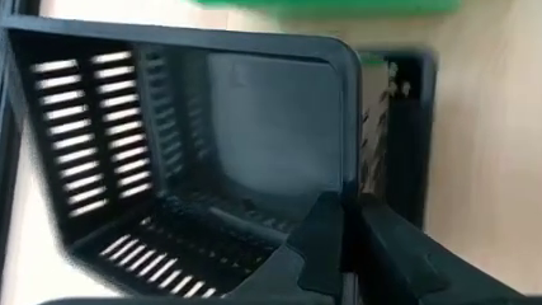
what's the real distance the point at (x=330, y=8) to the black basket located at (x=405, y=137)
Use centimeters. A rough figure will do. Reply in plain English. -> I'd say 10 cm.
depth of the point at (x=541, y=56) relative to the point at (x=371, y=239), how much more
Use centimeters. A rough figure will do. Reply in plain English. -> It's 11 cm farther away.
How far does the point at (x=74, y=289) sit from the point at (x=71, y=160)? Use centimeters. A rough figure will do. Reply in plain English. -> Looks like 24 cm.
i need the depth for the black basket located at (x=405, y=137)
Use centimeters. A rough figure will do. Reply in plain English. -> Somewhere near 21 cm.
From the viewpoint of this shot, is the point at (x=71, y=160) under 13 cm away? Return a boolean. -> False
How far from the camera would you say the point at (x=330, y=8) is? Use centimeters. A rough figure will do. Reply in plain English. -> It's about 25 cm away.
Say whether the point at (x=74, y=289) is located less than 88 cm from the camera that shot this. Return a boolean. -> True
